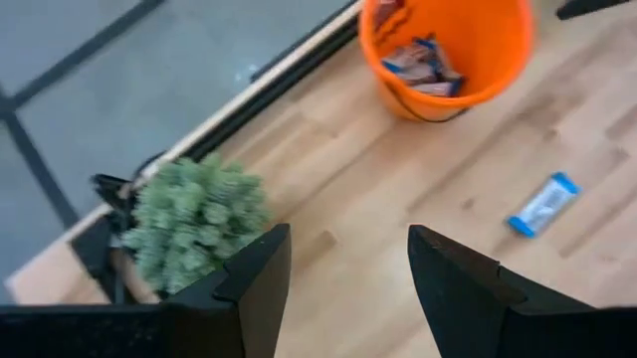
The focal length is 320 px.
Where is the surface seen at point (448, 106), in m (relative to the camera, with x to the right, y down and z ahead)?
(0.120, -0.071, 0.303)

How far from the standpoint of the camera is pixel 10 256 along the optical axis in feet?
4.341

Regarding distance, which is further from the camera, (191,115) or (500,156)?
(191,115)

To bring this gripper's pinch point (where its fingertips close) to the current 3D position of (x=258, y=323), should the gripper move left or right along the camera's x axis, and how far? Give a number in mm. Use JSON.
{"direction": "left", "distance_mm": 24}

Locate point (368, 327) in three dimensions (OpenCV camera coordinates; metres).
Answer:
(0.060, 0.184, 0.406)

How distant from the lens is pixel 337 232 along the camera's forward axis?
425 millimetres

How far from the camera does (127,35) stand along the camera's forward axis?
142.8 cm

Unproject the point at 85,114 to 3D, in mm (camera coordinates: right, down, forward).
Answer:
(-1027, -292, 1387)

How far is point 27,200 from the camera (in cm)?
135.2

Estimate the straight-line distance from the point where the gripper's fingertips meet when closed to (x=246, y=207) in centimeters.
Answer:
25.2

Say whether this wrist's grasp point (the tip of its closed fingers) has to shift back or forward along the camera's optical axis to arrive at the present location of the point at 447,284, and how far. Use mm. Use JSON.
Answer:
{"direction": "back", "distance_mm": 30}

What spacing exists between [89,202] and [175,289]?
4.328 ft

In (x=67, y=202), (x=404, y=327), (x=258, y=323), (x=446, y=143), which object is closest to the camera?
(x=258, y=323)

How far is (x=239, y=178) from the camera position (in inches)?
13.65

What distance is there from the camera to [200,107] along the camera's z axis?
1.353m

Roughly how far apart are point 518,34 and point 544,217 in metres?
0.224

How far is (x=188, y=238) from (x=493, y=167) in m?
0.378

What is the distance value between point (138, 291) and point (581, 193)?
1.943 ft

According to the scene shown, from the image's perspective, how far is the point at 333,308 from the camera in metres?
0.412

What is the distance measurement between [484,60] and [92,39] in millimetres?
1697

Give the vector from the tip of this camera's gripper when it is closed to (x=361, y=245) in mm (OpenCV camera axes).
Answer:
(42, 63, 311)

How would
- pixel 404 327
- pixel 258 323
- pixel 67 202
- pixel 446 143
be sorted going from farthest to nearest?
pixel 67 202 > pixel 446 143 > pixel 404 327 > pixel 258 323

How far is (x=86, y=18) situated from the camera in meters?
1.455

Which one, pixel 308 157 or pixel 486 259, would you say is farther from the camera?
pixel 308 157

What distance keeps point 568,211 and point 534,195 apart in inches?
1.80

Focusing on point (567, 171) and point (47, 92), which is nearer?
point (567, 171)

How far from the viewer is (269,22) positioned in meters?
1.382
